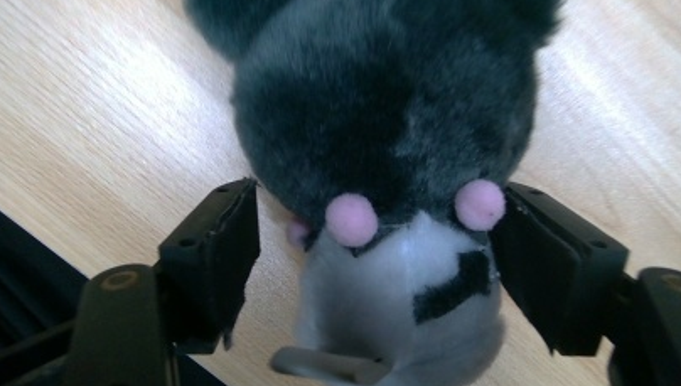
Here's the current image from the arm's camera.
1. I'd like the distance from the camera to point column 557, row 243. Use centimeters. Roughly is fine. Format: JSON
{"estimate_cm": 7}
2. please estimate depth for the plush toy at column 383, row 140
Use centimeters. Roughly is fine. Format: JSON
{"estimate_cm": 6}
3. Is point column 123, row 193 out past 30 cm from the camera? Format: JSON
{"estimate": false}
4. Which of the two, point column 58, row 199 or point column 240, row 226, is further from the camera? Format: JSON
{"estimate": "point column 58, row 199"}
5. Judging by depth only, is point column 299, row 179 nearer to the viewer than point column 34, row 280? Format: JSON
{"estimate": true}
